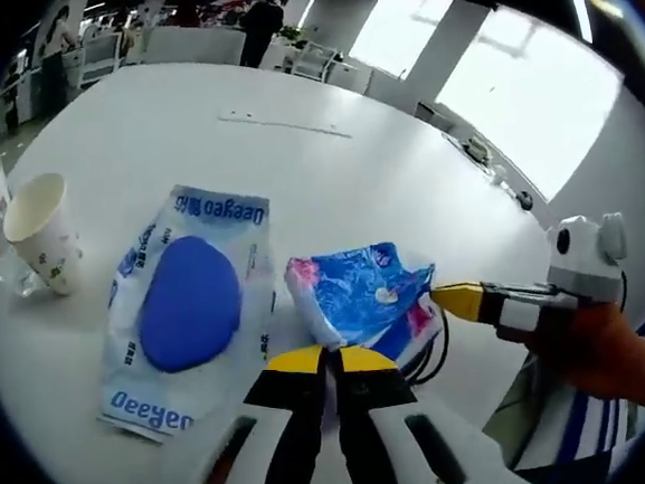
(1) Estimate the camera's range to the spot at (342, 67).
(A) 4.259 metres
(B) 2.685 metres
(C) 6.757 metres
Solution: (B)
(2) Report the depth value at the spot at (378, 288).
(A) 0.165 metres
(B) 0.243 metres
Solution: (A)
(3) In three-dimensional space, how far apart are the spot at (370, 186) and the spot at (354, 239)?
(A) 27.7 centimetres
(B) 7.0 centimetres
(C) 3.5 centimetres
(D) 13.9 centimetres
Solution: (D)
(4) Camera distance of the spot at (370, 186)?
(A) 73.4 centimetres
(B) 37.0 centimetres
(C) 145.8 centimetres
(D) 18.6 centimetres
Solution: (B)
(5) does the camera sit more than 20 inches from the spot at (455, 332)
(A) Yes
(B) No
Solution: (B)
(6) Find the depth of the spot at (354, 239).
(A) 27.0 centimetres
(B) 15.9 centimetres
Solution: (A)
